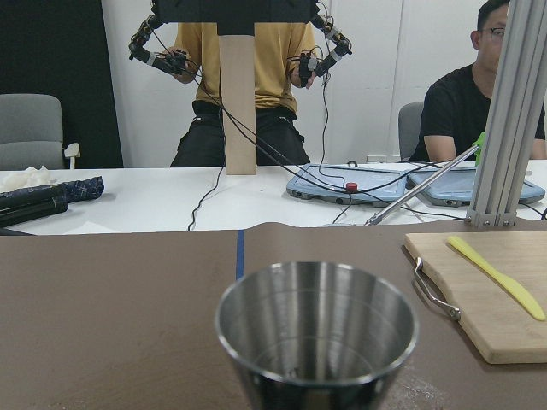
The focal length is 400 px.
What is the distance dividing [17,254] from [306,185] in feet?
2.184

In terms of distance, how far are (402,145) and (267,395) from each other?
1782mm

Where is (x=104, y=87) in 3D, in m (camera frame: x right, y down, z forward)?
(-0.925, -0.655, 2.171)

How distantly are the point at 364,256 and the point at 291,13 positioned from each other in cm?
78.3

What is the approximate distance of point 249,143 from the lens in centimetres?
118.1

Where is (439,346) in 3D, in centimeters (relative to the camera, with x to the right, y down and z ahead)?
(16.0, 13.5, 38.4)

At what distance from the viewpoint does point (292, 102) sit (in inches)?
65.14

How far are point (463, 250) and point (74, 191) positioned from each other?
0.887 meters

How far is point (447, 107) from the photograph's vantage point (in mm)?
1448

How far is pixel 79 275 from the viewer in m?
0.504

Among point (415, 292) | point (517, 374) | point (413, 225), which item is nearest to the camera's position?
point (517, 374)

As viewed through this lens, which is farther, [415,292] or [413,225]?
[413,225]

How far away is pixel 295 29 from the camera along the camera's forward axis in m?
1.580

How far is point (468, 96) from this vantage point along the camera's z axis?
1447mm

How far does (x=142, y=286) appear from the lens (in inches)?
18.89

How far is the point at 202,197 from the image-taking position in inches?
41.01

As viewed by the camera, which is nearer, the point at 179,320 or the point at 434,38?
the point at 179,320
